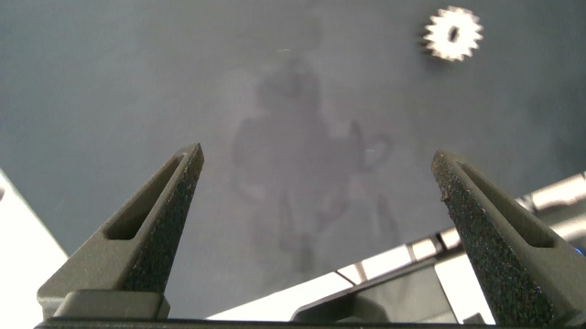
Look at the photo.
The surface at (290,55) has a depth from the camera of 0.280 meters.
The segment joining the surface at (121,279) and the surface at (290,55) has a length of 0.252 meters.
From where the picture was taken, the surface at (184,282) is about 0.350 meters away.
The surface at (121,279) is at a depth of 0.066 meters.
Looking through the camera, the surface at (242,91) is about 0.288 meters away.
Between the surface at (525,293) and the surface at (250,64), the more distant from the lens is the surface at (250,64).
